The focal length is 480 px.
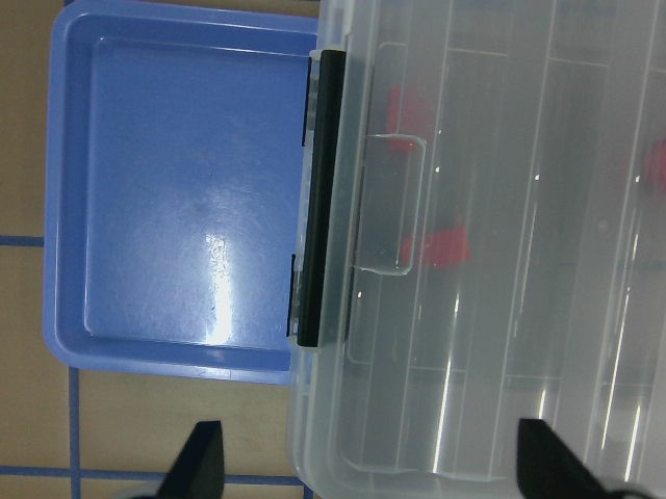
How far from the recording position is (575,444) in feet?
1.14

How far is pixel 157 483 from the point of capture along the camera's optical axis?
48.7 centimetres

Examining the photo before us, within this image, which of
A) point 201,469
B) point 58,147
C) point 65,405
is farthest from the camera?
point 65,405

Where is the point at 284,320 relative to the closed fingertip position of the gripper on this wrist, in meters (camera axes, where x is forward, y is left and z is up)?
(0.312, 0.064, -0.012)

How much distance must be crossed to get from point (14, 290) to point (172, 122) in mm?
227

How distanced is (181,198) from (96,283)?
11.9cm

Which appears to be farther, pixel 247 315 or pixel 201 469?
pixel 247 315

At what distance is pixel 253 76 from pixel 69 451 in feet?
1.37

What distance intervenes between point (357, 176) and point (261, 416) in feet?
0.97

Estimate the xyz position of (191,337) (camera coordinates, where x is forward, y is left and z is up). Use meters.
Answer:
(0.474, 0.143, -0.087)

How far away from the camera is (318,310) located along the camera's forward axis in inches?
11.70

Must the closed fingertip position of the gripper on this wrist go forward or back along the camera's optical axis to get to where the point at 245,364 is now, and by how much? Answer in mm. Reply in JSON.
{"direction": "forward", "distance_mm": 297}

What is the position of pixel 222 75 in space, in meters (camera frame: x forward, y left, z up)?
(0.449, 0.107, 0.163)

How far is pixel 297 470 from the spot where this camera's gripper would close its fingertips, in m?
0.17

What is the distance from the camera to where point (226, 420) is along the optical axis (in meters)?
0.48

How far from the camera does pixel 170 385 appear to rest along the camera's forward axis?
479 millimetres

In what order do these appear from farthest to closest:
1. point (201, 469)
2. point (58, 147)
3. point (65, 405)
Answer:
point (65, 405), point (58, 147), point (201, 469)

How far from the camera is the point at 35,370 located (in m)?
0.48

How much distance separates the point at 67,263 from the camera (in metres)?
0.45

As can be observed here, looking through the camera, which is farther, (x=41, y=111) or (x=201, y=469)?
(x=41, y=111)

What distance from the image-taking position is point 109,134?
17.86 inches

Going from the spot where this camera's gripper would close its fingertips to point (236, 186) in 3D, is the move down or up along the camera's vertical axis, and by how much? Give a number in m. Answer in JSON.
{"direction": "up", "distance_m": 0.118}

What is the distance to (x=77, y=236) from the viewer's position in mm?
454

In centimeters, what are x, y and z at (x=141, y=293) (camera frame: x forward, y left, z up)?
(46.9, 19.1, -4.3)

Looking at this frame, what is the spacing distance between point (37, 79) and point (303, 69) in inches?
9.77

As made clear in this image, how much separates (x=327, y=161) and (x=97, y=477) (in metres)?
0.42
